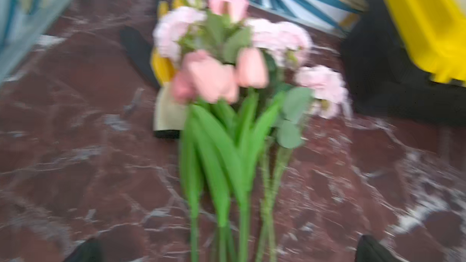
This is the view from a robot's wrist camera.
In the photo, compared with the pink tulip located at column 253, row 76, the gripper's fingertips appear lower.
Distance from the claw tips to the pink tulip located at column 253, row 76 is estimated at 209 mm.
